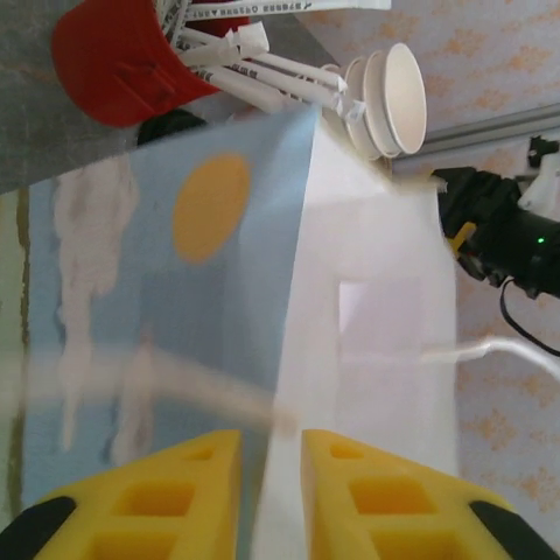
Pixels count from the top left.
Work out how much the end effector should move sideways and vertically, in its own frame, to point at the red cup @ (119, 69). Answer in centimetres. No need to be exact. Left by 10 cm, then up by 7 cm
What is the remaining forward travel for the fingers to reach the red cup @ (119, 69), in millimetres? 255 mm
